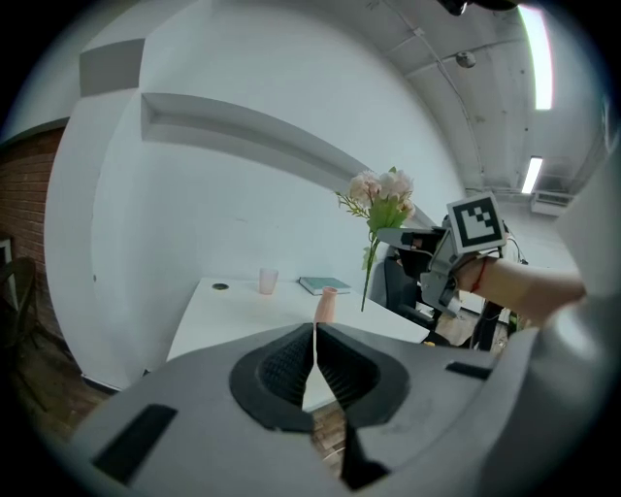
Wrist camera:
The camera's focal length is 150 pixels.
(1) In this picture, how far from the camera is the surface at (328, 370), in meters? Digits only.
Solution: 0.08
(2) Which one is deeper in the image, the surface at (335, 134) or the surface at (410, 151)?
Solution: surface at (410, 151)
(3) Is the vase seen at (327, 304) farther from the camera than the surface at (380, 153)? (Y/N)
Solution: N.
